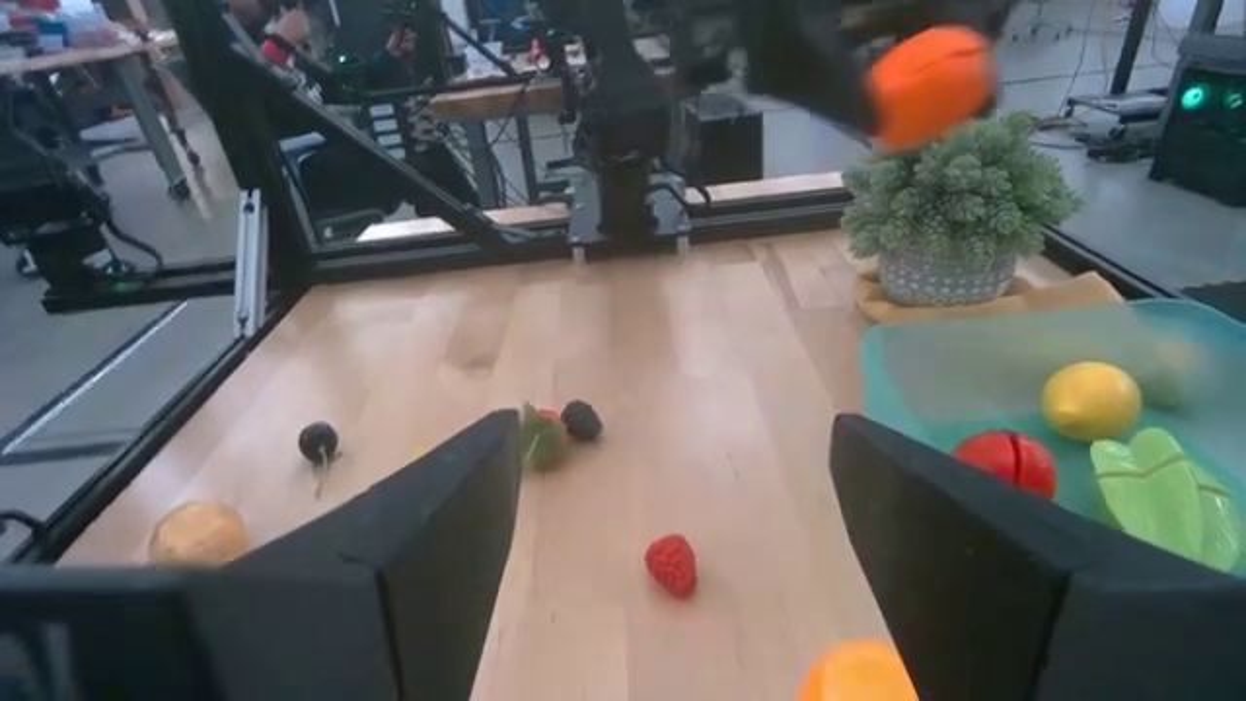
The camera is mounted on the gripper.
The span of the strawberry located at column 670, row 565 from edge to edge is 0.023 m.
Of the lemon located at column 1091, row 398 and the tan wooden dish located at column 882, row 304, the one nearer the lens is the lemon.
